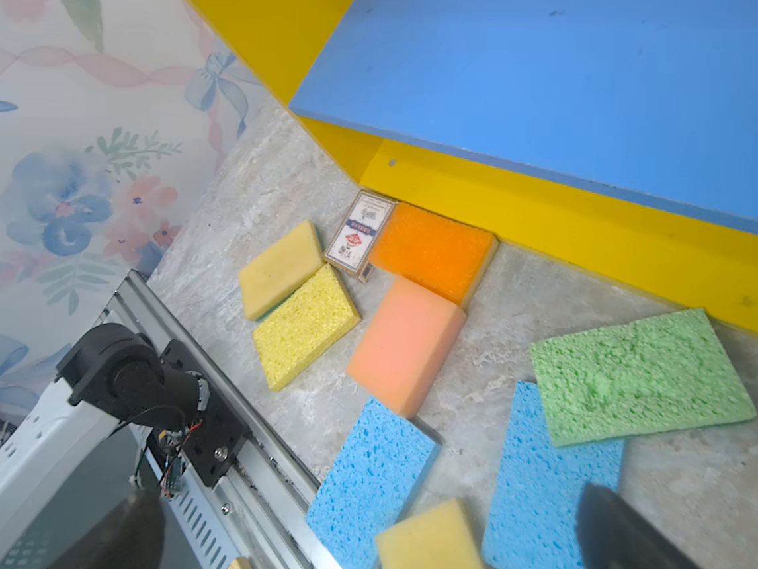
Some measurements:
(1) Suppose the orange sponge at column 431, row 251 stays put and the green sponge at column 638, row 378 is blown away from it. Would the green sponge at column 638, row 378 drift to the right in the photo?
Solution: yes
(2) If the gripper ignored the item closer to the image's bottom edge, which of the pale yellow sponge at column 317, row 314 or the blue sponge at column 387, row 454 would it pick?
Solution: the pale yellow sponge
(3) Scanning upward from the bottom edge of the image, which of the green sponge at column 638, row 378 or the orange sponge at column 431, row 251 do you hit first?
Solution: the green sponge
(4) Which way, right or left, should the view swing so the shot moves off the green sponge at column 638, row 378 and onto the blue sponge at column 387, row 454?
Solution: left
(5) At a constant speed, which of the green sponge at column 638, row 378 or the orange sponge at column 431, row 251 would the camera reach later if heading straight for it?
Solution: the orange sponge
(6) If a line-scan sensor read this frame column by column starting from the right edge, which would it capture first, the orange sponge at column 431, row 251 or the pale yellow sponge at column 317, row 314?
Solution: the orange sponge
